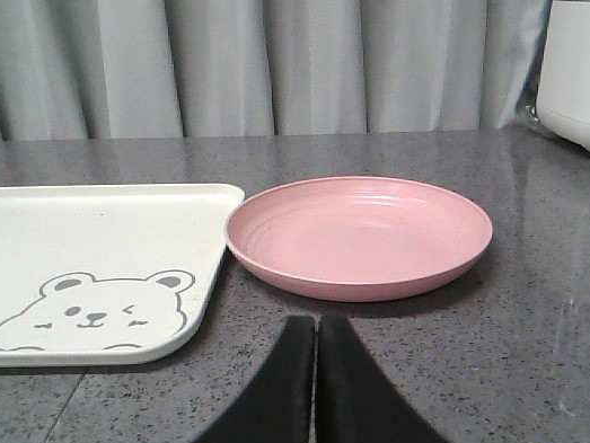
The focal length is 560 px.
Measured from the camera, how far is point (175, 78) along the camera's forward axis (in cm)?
76.1

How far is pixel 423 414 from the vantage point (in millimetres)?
270

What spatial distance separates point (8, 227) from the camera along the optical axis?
0.50 m

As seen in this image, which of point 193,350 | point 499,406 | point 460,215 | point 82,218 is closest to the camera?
point 499,406

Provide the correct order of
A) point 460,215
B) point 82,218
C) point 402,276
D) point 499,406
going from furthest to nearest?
point 82,218 → point 460,215 → point 402,276 → point 499,406

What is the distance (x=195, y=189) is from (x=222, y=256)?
0.15 m

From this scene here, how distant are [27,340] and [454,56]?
1.988 feet

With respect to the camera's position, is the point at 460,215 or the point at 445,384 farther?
the point at 460,215

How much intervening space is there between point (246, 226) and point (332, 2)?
391 mm

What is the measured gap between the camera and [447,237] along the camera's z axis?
0.42 metres

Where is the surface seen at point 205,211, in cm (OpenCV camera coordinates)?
(-8.0, -0.9, 50.7)

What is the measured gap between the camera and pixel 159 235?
467 millimetres

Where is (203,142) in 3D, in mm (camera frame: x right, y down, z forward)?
(-123, -106, 758)

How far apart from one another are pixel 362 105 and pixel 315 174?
19.6 centimetres

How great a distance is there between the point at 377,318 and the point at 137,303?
0.15 m

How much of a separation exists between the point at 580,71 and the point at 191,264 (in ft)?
1.52

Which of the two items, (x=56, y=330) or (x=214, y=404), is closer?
(x=214, y=404)

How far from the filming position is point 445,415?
0.27m

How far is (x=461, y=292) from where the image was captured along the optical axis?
1.214ft

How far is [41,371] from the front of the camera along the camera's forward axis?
1.039 feet

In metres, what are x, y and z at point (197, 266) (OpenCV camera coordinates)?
(-0.070, 0.033, 0.412)

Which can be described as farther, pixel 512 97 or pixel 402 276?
pixel 512 97

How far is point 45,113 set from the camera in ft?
2.56
